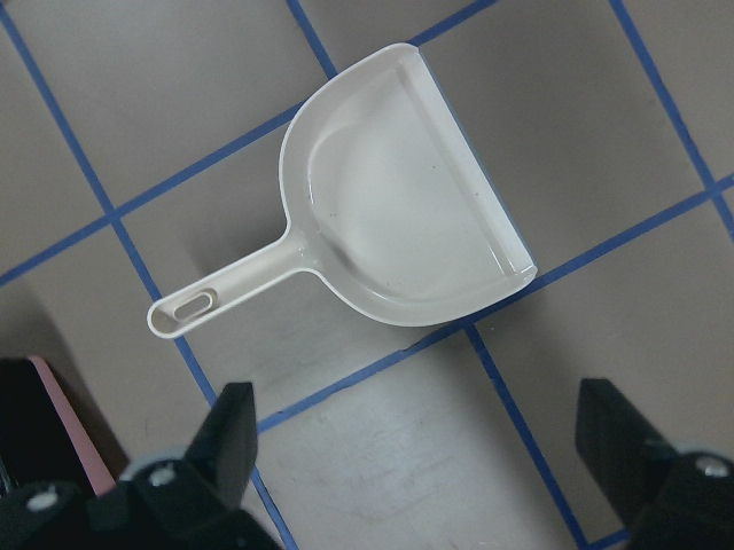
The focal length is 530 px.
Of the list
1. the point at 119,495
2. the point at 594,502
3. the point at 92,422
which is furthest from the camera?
the point at 92,422

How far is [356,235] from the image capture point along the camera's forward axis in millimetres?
483

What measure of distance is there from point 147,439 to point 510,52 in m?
0.49

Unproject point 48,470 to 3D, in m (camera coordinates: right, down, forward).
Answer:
(-0.278, 0.169, 0.454)

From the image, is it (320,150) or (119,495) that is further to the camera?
(320,150)

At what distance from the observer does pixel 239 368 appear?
49.0 cm

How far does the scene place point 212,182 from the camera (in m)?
0.50

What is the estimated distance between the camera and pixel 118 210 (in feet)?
1.66

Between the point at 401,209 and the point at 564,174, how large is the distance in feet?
0.50

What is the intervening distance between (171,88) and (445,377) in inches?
14.81

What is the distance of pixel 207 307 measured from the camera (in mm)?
463

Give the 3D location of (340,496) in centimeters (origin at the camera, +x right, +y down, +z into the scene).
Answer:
(-2.9, 20.1, 47.8)

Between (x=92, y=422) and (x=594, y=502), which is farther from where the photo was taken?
(x=92, y=422)

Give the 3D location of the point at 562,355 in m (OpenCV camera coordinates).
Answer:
(0.170, 0.073, 0.474)

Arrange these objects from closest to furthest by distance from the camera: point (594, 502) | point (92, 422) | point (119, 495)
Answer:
point (119, 495) < point (594, 502) < point (92, 422)

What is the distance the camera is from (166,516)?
0.09m

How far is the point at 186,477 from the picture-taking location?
0.10 meters

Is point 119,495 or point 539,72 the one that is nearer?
point 119,495

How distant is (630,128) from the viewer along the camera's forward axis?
480 mm

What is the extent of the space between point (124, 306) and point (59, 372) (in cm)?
8.9

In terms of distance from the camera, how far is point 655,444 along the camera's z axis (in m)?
0.10

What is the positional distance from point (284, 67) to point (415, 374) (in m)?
0.31

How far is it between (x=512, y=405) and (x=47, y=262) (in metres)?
0.46
